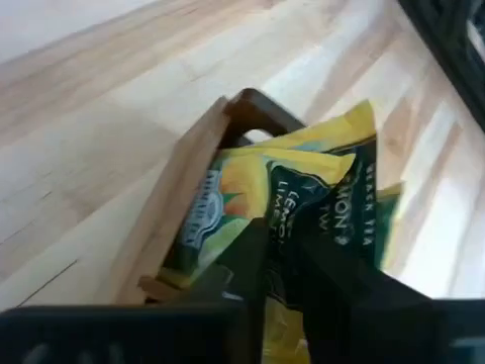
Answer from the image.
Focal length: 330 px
Is the gap between the fingertips and the yellow-and-green sachet seen at (x=286, y=187) smaller than 3 cm? (yes/no)
yes
